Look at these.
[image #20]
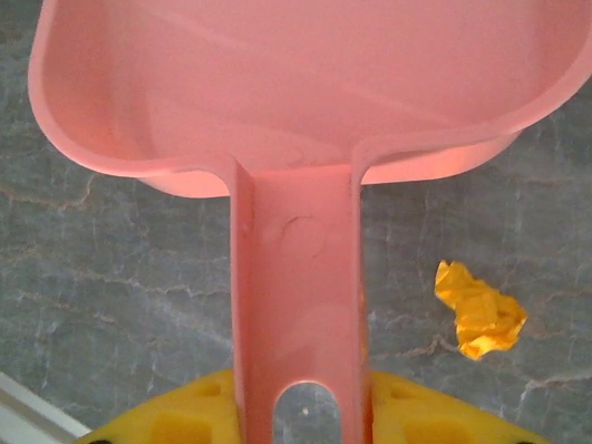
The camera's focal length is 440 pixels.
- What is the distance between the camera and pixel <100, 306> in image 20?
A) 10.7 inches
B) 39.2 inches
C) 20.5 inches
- A
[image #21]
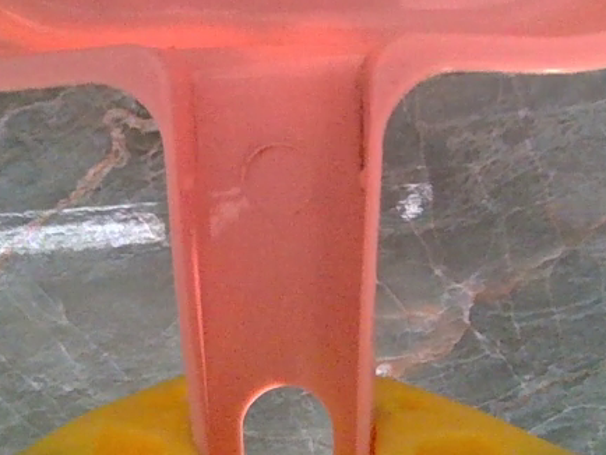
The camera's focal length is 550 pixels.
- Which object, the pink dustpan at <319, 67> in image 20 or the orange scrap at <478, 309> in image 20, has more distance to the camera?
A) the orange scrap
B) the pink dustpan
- A
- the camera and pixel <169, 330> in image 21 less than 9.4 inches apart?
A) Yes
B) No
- A
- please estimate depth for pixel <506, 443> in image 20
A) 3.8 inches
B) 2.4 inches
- B
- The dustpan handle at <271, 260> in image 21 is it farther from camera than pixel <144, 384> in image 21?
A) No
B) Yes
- A
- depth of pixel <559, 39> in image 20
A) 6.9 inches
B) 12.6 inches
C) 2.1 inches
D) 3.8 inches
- D
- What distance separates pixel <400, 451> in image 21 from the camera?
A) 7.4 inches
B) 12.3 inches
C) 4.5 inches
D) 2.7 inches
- D
